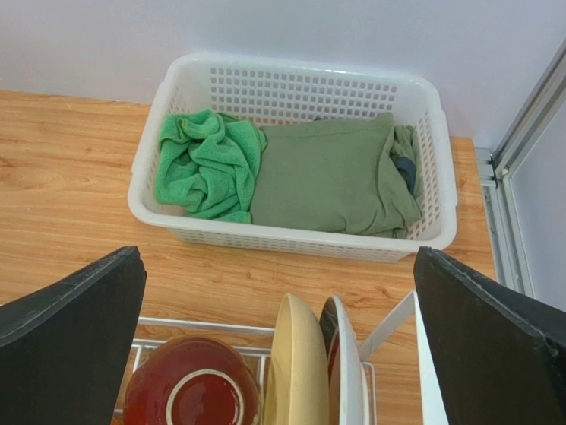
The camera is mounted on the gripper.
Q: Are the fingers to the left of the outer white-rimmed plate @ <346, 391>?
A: Yes
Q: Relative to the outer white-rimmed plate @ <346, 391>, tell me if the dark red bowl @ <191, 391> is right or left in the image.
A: Left
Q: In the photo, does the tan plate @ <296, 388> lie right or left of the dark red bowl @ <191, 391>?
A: Right
